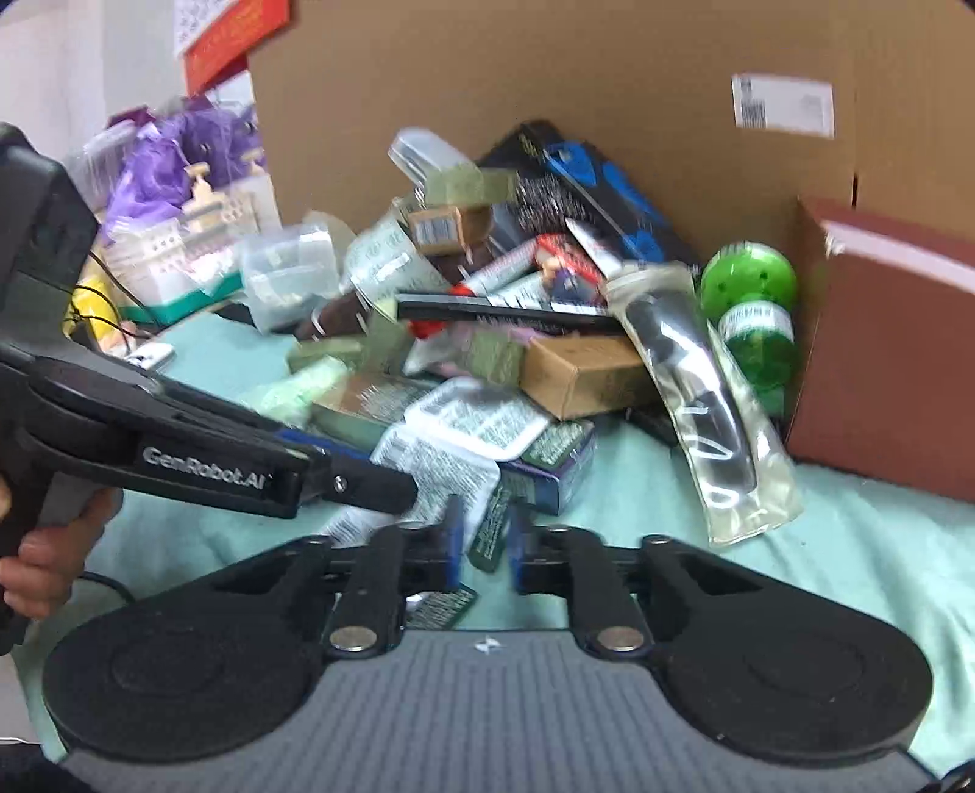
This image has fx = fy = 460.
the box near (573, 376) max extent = 5.9 centimetres
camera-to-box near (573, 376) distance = 18.0 centimetres
